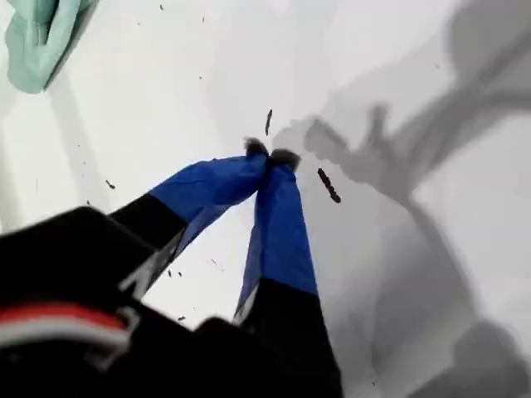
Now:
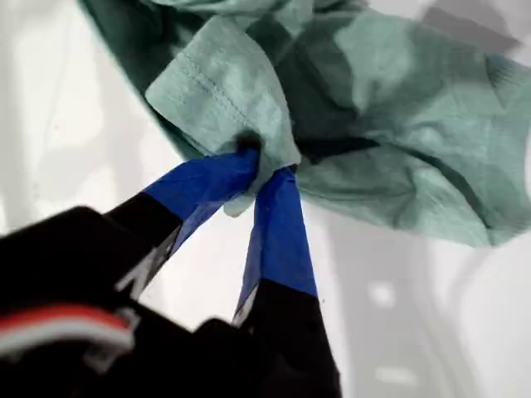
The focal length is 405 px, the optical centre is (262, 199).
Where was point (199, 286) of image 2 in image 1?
[108, 133]
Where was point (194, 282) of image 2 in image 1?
[104, 131]
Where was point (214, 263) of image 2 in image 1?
[113, 94]
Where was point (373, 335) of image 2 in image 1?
[268, 66]
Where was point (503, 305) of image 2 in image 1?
out of view
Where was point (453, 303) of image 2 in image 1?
out of view
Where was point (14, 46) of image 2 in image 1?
out of view
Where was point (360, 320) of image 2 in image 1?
[250, 56]
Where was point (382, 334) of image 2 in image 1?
[277, 57]
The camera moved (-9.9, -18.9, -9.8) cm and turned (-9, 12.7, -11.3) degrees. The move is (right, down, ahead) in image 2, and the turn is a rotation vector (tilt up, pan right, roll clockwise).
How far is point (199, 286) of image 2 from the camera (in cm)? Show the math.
In image 1: (108, 133)
Lens distortion: small
Without the rotation = (108, 133) rotated by (9, -12.7, 11.3) degrees = (10, 9)
Parallax in y = 9 − 286 = -277 px
Pixels from centre = 9 − 199 = -190 px
Depth = (focal length × move down − pixels from centre × move ahead) / parallax = (405 × (-18.9) − (-190) × (-9.8)) / (-277) = (-7654.5 − 1862) / (-277) = -9516.5 / (-277) = 34.4 cm
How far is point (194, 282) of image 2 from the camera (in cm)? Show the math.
In image 1: (104, 131)
Lens distortion: small
Without the rotation = (104, 131) rotated by (9, -12.7, 11.3) degrees = (5, 5)
Parallax in y = 5 − 282 = -277 px
Pixels from centre = 5 − 199 = -194 px
Depth = (focal length × move down − pixels from centre × move ahead) / parallax = (405 × (-18.9) − (-194) × (-9.8)) / (-277) = (-7654.5 − 1901.2) / (-277) = -9555.7 / (-277) = 34.5 cm
